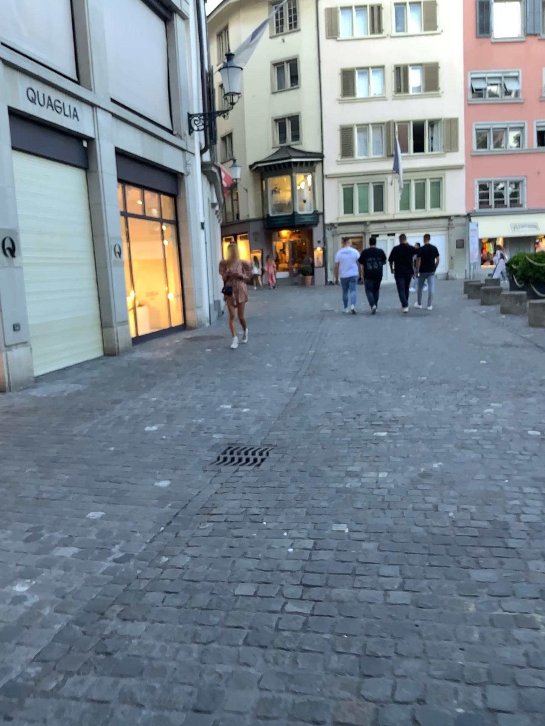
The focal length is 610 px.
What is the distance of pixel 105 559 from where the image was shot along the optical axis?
9.07 ft

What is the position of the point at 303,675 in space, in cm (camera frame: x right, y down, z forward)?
(10, 98, 187)

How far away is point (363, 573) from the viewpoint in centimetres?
246

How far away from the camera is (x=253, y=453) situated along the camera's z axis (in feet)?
13.9

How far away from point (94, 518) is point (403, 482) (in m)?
1.71

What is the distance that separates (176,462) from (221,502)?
83cm

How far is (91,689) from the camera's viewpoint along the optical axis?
189cm

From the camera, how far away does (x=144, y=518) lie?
126 inches

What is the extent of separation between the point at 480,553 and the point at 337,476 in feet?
3.94

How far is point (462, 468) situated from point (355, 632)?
1.82 metres

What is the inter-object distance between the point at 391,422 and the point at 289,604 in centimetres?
269

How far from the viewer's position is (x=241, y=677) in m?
1.88

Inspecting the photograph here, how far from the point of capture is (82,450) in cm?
439

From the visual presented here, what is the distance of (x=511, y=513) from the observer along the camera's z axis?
9.66 feet

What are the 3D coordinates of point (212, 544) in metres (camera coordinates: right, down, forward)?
(-0.27, 0.89, 2.85)

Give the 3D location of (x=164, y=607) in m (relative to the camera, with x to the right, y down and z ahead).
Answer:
(-0.41, 0.97, 2.34)

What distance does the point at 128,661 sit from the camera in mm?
2018
